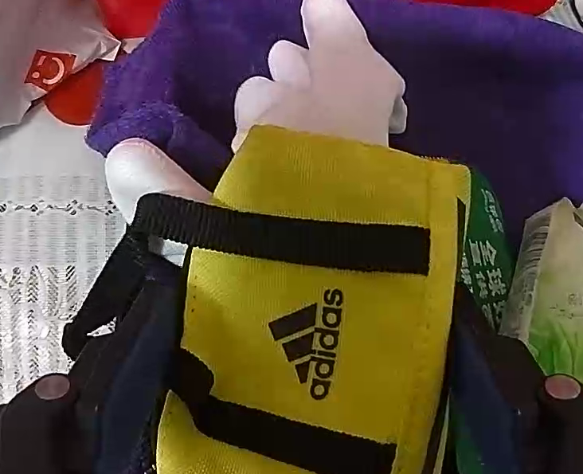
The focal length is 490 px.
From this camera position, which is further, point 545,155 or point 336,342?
point 545,155

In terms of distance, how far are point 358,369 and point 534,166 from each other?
5.69 inches

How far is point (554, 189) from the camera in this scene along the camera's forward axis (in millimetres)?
193

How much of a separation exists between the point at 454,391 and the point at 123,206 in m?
0.088

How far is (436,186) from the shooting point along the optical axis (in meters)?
0.111

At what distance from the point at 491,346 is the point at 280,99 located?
83mm

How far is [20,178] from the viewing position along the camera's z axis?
0.575ft

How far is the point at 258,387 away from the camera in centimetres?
10.5

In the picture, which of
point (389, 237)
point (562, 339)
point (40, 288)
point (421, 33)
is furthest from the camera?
point (421, 33)

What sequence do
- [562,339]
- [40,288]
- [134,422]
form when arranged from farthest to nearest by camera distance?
1. [40,288]
2. [562,339]
3. [134,422]

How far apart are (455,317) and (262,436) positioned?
0.159 feet

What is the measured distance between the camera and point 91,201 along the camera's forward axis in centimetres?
17.6

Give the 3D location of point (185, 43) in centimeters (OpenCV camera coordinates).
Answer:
(-3.9, -6.9, 16.4)

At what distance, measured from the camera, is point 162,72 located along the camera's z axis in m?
0.154

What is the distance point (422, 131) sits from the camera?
0.638 feet

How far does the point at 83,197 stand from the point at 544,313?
0.169 meters

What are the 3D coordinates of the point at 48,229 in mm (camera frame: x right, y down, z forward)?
(-92, -1, 171)

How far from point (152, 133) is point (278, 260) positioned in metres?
0.054

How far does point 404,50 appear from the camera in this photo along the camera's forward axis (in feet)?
0.622

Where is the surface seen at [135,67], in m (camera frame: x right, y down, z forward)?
(-0.056, -0.059, 0.161)

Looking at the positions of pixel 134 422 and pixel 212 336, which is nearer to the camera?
pixel 134 422

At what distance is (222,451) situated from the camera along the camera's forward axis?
0.102 m

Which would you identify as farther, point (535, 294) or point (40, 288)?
point (40, 288)
